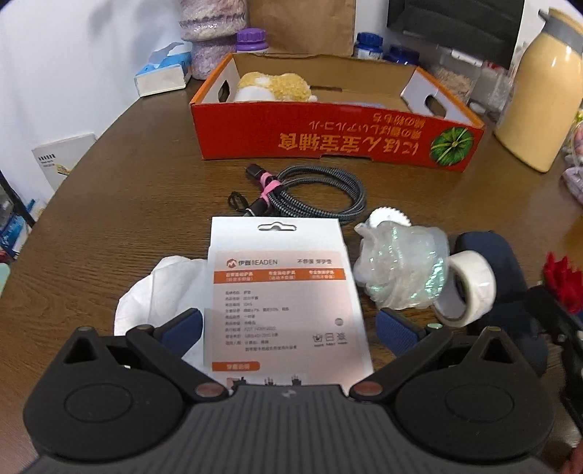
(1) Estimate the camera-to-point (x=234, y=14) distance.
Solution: 36.6 cm
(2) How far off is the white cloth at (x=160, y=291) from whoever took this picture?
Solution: 17.6 cm
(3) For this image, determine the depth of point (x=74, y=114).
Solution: 61.2 cm
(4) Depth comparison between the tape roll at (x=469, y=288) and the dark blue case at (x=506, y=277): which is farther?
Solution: The dark blue case
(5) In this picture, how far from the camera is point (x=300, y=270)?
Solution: 17.4 cm
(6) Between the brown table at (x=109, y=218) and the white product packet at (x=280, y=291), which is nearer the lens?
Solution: The white product packet
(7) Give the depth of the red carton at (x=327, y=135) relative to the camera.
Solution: 26.4 cm
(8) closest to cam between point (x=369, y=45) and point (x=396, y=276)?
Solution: Point (x=396, y=276)
